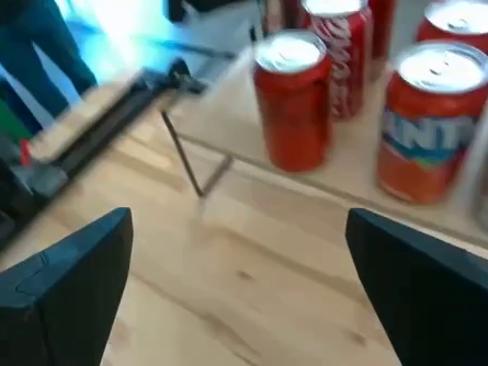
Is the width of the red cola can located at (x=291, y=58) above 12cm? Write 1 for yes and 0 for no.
0

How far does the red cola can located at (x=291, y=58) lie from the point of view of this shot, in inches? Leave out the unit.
11

